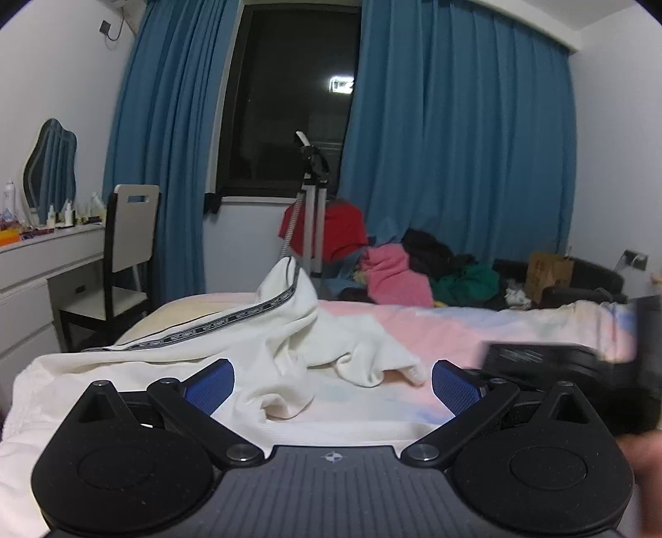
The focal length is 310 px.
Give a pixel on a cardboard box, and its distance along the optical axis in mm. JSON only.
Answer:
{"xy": [548, 269], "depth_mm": 1525}

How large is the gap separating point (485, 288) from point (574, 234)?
1.30m

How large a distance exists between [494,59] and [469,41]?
21.5 cm

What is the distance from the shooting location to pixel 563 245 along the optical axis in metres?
1.83

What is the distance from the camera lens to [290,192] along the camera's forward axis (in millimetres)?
1844

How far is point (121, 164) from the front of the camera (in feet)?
5.61

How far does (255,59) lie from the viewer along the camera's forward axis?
1686 millimetres

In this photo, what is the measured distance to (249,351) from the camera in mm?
449

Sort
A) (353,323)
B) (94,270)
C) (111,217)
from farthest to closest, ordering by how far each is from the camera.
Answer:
(94,270) > (111,217) > (353,323)

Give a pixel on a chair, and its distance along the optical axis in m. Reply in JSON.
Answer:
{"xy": [128, 257], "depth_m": 1.182}

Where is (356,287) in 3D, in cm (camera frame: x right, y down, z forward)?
(9.4, -0.4, 146.5)

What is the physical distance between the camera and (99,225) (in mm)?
1160

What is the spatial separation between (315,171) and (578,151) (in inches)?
81.79

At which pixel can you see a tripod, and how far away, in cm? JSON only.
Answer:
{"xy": [310, 206], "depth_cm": 120.9}

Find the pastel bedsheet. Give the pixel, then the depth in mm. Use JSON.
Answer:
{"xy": [475, 331], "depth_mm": 602}

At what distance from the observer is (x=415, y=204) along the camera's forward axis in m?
1.75

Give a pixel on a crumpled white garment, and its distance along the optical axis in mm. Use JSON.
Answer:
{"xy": [265, 339], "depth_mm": 463}

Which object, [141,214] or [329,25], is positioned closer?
[141,214]

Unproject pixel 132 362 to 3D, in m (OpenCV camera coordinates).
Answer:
(-0.306, 0.112, 0.383)

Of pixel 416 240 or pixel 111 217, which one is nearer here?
pixel 111 217

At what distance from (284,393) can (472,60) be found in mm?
2226

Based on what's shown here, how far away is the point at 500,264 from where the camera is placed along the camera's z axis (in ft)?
5.90
